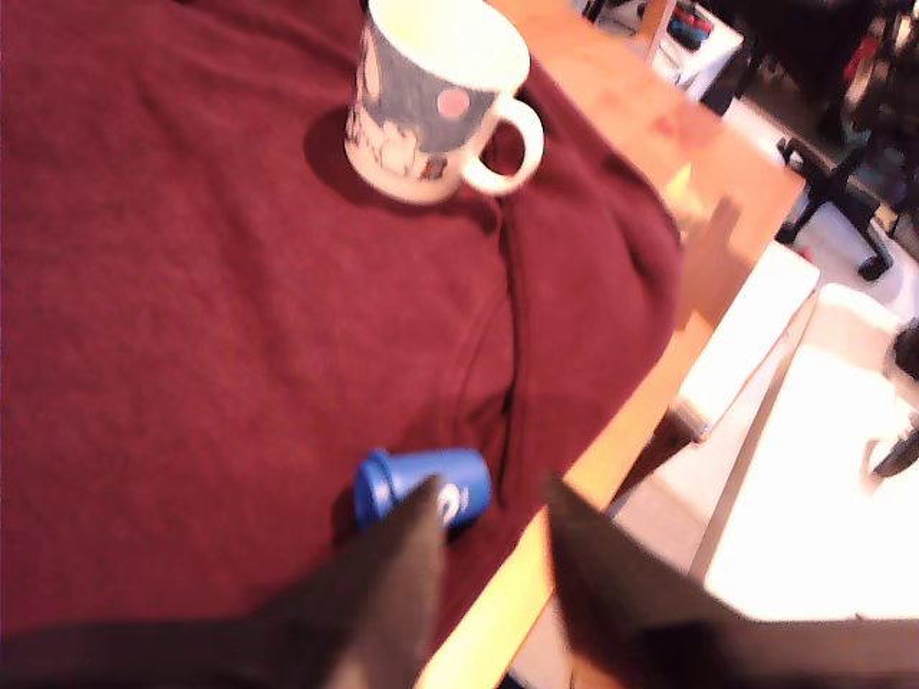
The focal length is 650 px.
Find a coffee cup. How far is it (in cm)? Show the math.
Position in the image: (431, 102)
Endpoints: (352, 101), (516, 101)
Apparent size = 516 - 352 = 164 px
Real size ≈ 8.3 cm
Distance from the camera = focal length × real size / apparent size = 650 × 8.3 / 164 = 32.9 cm
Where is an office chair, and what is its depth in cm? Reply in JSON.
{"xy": [849, 187], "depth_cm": 233.2}
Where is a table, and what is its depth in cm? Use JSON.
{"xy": [173, 287], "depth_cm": 26.4}
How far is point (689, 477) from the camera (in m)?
1.385
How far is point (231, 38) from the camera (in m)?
0.376
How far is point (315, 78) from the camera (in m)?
0.382
